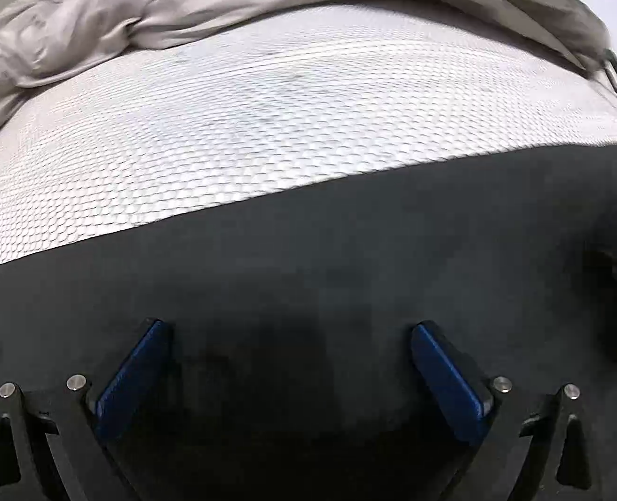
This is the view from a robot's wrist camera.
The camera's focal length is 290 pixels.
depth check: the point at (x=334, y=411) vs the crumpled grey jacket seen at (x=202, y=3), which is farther the crumpled grey jacket seen at (x=202, y=3)
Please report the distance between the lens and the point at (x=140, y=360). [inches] ~3.3 inches
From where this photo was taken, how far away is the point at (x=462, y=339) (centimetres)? ~10.9 centimetres
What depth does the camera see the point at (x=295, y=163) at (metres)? ~0.173 metres
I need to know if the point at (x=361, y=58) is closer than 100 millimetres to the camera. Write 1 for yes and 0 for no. 0
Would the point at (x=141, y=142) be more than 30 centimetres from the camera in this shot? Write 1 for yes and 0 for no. 0
